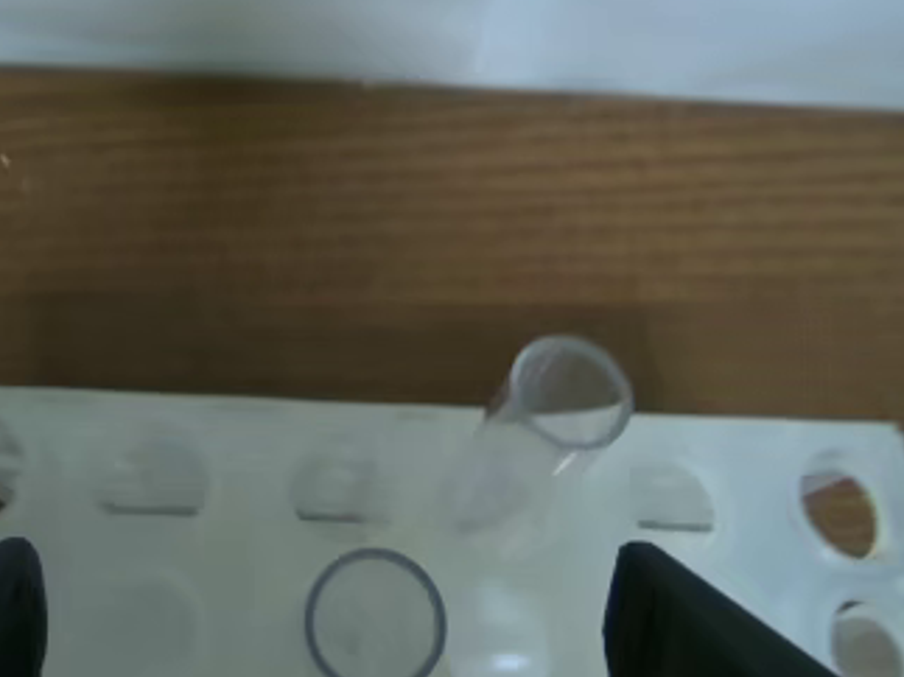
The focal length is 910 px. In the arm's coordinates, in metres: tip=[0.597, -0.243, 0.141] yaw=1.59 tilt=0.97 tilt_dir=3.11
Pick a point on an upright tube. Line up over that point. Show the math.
Upright tube: at (373, 625)
Where the gripper would land: (297, 653)
Gap right in the image ≈ 0.011 m
Gap up in the image ≈ 0.004 m
Image right, in the arm's axes = (cos(yaw), sin(yaw)) = (cos(1.59), sin(1.59)) = (-0.019, 1.000)
Image up, in the arm's axes = (-sin(yaw), cos(yaw)) = (-1.000, -0.019)
Move = gap right · image right + gap up · image up = 0.011 · (-0.019, 1.000) + 0.004 · (-1.000, -0.019) = (-0.004, 0.011) m
Target = tip + move = (0.597, -0.243) + (-0.004, 0.011) = (0.593, -0.232) m
Length of the move = √((-0.004)² + 0.011²) = 0.012 m
Lined up before moving (within 0.02 m)? 0.012 < 0.02, so yes
